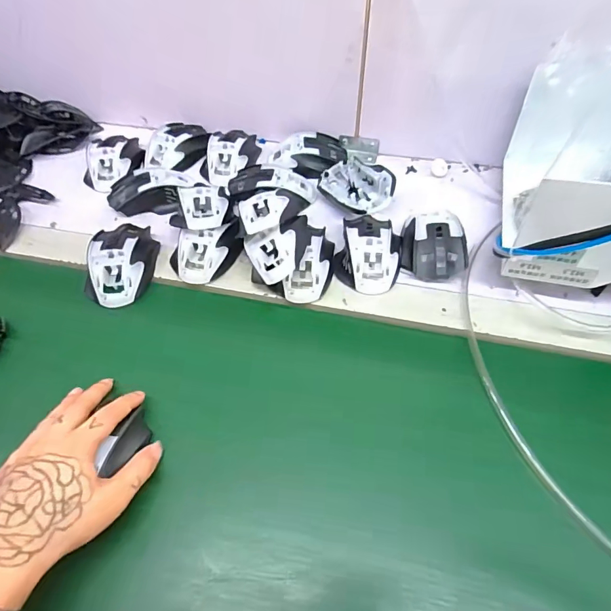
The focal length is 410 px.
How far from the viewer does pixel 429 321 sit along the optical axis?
1.421 ft

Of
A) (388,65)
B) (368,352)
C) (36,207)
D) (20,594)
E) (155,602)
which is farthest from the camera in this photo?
(36,207)

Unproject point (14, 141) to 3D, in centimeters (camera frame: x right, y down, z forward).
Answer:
(-44.4, -24.9, 62.2)

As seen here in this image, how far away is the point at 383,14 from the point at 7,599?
618 mm

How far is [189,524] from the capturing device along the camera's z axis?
1.189 ft

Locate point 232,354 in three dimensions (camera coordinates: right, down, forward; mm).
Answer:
(-77, 52, 427)

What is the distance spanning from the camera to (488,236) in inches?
18.88

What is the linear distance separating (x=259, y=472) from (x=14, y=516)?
197 millimetres

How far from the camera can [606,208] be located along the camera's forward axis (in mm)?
331

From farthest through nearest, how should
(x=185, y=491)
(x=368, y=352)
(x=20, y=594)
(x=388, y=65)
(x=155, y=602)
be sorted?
(x=388, y=65) → (x=368, y=352) → (x=185, y=491) → (x=155, y=602) → (x=20, y=594)

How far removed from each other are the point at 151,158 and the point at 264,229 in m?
0.27

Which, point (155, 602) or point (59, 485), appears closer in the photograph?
point (59, 485)

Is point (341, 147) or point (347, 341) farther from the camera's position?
point (341, 147)

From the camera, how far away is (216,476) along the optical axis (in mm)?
388

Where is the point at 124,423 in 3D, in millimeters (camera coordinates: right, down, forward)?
(-158, 103, 355)

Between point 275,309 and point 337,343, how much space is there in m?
0.08

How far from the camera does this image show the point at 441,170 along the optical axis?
57.3 cm

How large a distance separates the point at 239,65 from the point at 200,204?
0.30 m

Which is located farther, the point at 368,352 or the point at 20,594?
the point at 368,352

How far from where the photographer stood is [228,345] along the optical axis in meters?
0.43

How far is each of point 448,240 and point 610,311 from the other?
0.18m

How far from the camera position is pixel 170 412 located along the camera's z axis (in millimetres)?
393

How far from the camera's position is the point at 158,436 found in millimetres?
381
